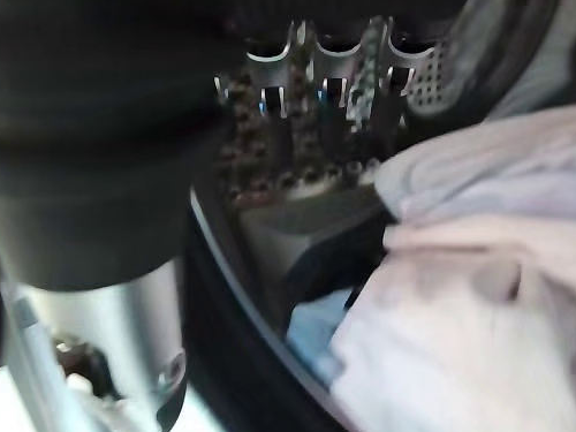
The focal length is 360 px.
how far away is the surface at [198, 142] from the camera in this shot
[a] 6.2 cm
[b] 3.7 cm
a
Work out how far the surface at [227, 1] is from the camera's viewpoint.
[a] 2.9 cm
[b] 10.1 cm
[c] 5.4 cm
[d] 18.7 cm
c
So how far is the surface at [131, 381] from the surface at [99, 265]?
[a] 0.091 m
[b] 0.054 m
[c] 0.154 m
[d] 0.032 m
d
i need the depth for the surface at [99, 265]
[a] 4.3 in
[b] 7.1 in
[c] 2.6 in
c
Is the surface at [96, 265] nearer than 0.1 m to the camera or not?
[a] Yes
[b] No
a
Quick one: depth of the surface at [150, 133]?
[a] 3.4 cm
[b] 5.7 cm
b
